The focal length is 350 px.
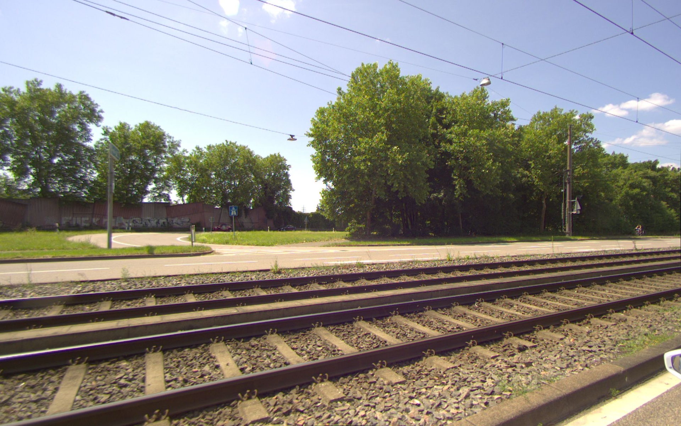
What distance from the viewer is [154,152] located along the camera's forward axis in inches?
2275

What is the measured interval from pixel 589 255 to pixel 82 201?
56493 millimetres

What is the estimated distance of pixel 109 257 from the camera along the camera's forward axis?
43.9 feet

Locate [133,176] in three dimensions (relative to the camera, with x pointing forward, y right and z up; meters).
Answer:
(52.80, -31.69, 5.69)

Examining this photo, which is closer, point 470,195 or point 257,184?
point 470,195

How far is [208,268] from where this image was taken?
32.4ft

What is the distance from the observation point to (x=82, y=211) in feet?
161

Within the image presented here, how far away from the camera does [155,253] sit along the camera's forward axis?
14.3 meters

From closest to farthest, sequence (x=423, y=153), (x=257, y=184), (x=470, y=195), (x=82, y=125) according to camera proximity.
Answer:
(x=423, y=153) → (x=470, y=195) → (x=82, y=125) → (x=257, y=184)

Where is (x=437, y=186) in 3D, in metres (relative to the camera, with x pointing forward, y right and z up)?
(35.87, 9.68, 2.84)

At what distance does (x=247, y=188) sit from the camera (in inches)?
2751

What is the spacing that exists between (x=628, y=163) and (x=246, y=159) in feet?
214

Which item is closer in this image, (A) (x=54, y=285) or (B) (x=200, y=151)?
(A) (x=54, y=285)

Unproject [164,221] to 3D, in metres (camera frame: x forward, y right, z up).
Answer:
(57.72, -29.59, -0.89)

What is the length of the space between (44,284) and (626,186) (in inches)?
2458

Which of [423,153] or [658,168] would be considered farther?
[658,168]

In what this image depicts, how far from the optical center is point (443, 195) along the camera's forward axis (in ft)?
114

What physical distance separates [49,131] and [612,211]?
247ft

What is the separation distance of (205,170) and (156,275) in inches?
2283

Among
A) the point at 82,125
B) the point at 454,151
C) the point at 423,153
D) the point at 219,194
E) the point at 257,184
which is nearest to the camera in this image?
the point at 423,153

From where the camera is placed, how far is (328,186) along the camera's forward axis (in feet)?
107

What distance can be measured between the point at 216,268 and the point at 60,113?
54755 mm

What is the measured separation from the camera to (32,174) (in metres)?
45.7
